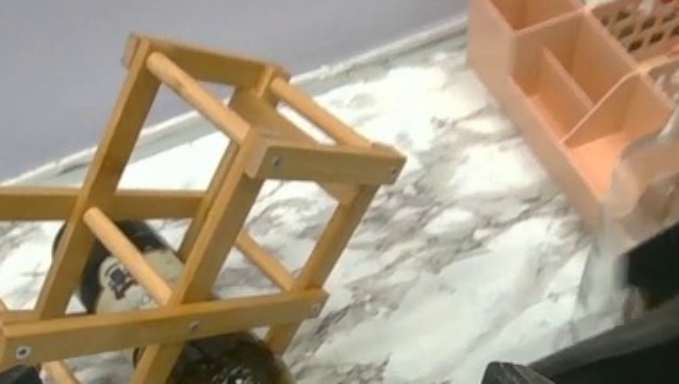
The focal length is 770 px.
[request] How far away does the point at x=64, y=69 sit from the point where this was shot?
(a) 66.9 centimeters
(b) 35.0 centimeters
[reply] (a) 66.9 centimeters
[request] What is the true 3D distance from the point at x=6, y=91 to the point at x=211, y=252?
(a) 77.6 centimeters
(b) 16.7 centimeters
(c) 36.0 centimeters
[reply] (c) 36.0 centimeters
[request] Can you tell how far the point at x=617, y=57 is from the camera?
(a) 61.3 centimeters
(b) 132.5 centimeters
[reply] (a) 61.3 centimeters
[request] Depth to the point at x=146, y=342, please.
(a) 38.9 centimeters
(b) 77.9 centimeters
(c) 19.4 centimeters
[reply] (a) 38.9 centimeters
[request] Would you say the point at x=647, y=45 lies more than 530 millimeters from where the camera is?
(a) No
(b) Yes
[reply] (b) Yes
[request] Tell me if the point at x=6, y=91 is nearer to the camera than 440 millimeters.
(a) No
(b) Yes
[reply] (a) No
